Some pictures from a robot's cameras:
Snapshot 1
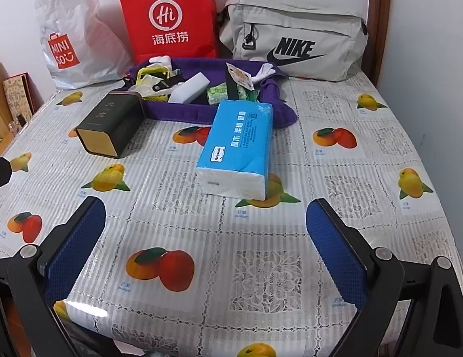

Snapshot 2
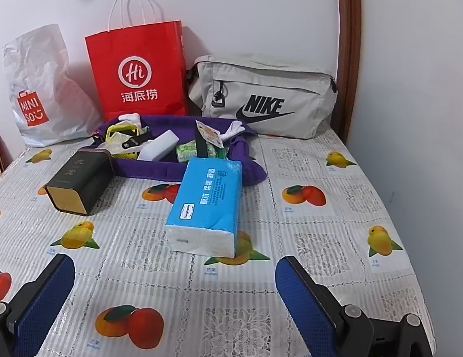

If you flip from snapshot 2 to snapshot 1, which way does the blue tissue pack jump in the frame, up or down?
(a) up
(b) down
a
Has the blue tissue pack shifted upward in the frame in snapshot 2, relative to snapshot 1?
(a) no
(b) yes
a
